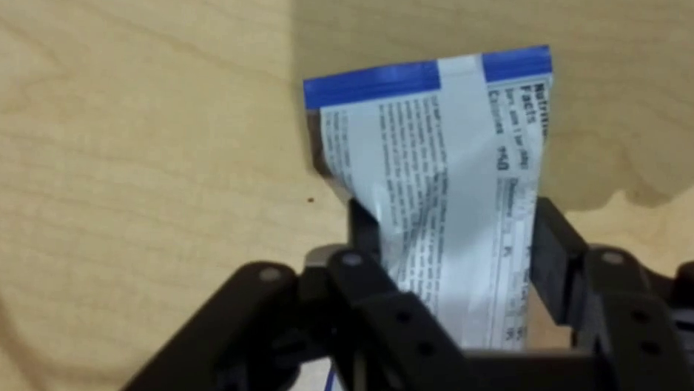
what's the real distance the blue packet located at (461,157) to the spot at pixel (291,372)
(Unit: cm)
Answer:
about 7.1 cm
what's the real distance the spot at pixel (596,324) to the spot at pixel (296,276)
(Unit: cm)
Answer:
about 6.2 cm
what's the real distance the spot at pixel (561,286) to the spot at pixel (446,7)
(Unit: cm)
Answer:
about 8.7 cm
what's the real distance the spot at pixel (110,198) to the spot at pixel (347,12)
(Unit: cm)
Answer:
about 10.3 cm
